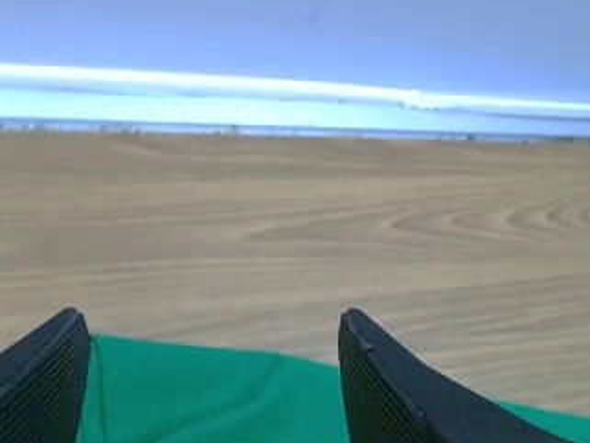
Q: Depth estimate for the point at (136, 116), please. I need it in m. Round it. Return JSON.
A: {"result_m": 0.43}
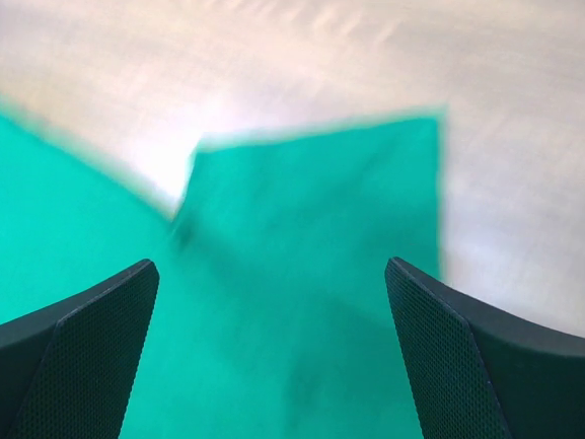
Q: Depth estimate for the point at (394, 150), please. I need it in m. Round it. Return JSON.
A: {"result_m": 0.25}
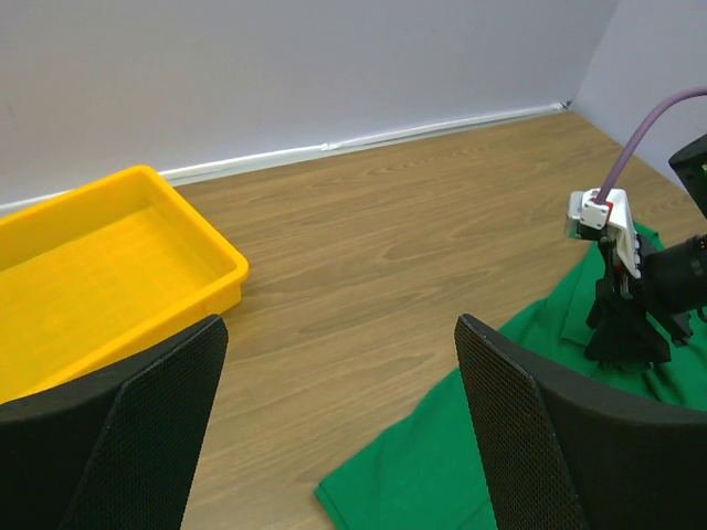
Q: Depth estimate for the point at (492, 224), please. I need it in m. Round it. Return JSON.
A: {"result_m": 0.63}
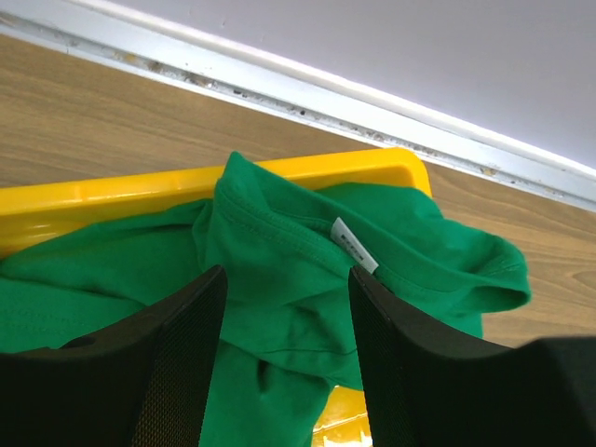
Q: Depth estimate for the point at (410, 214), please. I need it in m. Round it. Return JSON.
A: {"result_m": 0.20}
